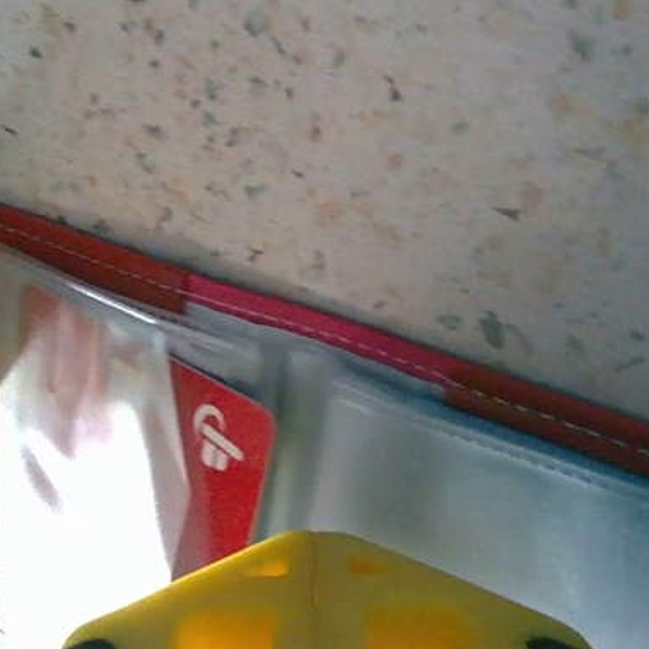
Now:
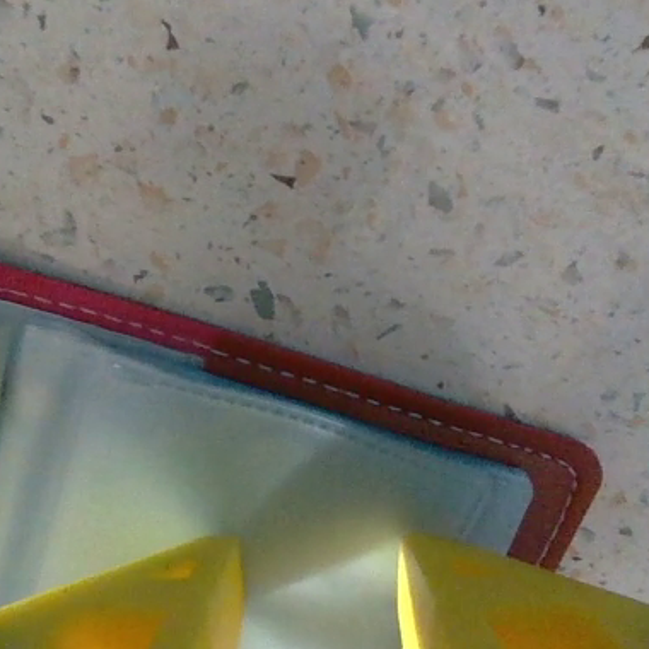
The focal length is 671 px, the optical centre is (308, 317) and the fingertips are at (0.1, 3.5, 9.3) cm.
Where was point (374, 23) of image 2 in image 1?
[597, 42]
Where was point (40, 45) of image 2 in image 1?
[289, 113]
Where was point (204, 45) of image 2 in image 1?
[424, 92]
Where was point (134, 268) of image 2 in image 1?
[373, 299]
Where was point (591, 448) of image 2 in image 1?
out of view
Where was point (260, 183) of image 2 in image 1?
[484, 217]
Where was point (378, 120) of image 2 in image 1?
[607, 144]
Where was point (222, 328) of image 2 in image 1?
[457, 357]
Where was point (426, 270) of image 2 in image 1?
out of view
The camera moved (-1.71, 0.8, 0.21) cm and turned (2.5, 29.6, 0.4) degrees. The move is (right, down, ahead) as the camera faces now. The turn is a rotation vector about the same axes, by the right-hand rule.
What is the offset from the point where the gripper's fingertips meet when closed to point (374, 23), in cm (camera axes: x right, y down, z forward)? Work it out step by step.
Match in image 1: (597, 42)
Lens distortion: small
Corrected for the turn = (597, 42) rotated by (-2.5, -29.6, -0.4) degrees = (231, 94)
Parallax in x = 231 - 374 = -143 px
Pixels from centre = 231 - 308 = -77 px
Depth = (focal length · move right - pixels from centre · move ahead) / parallax = (671 · (-1.71) - (-77) · 0.21) / (-143) = (-1147.41 - (-16.17)) / (-143) = -1131.24 / (-143) = 7.9 cm
Right of the camera = (x - centre x) · depth / focal length = (374 - 308) · 7.9 / 671 = 0.8 cm
Down from the camera = (y - centre y) · depth / focal length = (23 - 317) · 7.9 / 671 = -3.5 cm
From the fingertips = (right, down, depth) - fingertips = (0.8, -3.5, 7.9) - (0.1, 3.5, 9.3) = (0.7, -7.0, -1.4) cm
Between the fingers? no
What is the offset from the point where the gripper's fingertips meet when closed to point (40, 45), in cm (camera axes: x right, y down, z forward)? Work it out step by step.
Match in image 1: (289, 113)
Lens distortion: small
Corrected for the turn = (289, 113) rotated by (-2.5, -29.6, -0.4) degrees = (-97, 115)
Parallax in x = -97 - 40 = -137 px
Pixels from centre = -97 - 308 = -405 px
Depth = (focal length · move right - pixels from centre · move ahead) / parallax = (671 · (-1.71) - (-405) · 0.21) / (-137) = (-1147.41 - (-85.05)) / (-137) = -1062.36 / (-137) = 7.8 cm
Right of the camera = (x - centre x) · depth / focal length = (40 - 308) · 7.8 / 671 = -3.1 cm
Down from the camera = (y - centre y) · depth / focal length = (45 - 317) · 7.8 / 671 = -3.2 cm
From the fingertips = (right, down, depth) - fingertips = (-3.1, -3.2, 7.8) - (0.1, 3.5, 9.3) = (-3.2, -6.7, -1.5) cm
Between the fingers? no
